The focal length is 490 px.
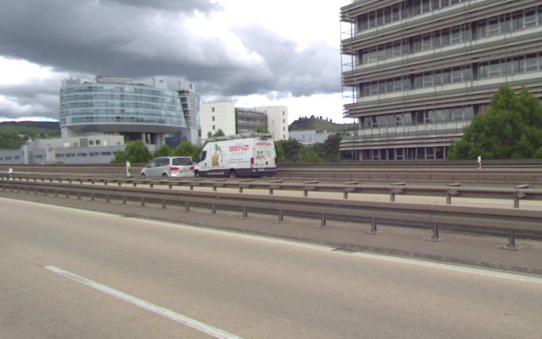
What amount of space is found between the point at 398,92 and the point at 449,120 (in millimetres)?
8168

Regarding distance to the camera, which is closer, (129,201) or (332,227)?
(332,227)

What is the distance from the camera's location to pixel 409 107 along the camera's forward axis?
5608 cm

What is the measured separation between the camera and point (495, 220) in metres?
6.91

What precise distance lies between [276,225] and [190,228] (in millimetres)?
2098

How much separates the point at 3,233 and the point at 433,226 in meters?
9.35

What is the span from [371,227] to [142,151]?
68000 millimetres

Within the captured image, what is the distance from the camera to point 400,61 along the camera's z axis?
56.9 m

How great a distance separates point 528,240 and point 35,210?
619 inches

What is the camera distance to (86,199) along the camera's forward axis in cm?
2068

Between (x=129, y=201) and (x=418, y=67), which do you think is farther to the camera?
(x=418, y=67)

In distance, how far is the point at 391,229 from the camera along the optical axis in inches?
357

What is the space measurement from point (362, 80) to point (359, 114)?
13.9 feet

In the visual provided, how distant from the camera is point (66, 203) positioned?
62.8 feet

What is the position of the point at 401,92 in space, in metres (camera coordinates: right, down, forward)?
(15.95, -9.17, 58.50)

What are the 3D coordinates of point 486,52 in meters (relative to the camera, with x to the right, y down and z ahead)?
(21.92, -11.61, 47.67)

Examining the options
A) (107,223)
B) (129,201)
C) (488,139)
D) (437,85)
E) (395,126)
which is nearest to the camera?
(107,223)

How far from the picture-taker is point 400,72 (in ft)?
187

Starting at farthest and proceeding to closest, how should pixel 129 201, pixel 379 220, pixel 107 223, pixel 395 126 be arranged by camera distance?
pixel 395 126 > pixel 129 201 > pixel 107 223 > pixel 379 220

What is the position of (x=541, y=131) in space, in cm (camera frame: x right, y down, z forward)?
(1621, -222, 2770)

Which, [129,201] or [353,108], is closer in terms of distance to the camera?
[129,201]

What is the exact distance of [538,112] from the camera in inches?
1125

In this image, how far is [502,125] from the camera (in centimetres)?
2822
